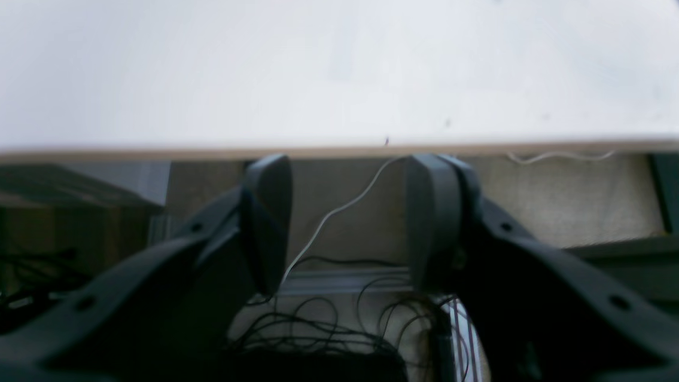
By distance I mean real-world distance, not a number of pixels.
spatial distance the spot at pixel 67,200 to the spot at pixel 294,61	107.9 centimetres
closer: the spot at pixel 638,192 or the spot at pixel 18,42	The spot at pixel 18,42
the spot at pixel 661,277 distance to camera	19.4 centimetres
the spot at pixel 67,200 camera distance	97.1 centimetres
